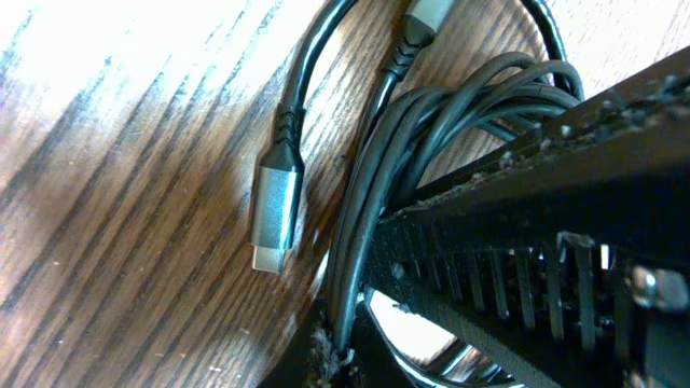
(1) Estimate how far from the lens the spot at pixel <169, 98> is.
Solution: Maybe 8.0 centimetres.
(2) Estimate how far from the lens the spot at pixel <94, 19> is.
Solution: Maybe 7.1 centimetres.
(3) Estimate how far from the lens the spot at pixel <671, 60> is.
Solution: Maybe 6.1 centimetres.
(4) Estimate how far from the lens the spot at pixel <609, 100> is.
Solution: Maybe 6.3 centimetres.
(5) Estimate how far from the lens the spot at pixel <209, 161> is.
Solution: Maybe 8.6 centimetres.
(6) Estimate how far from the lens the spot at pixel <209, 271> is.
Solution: Maybe 9.1 centimetres.
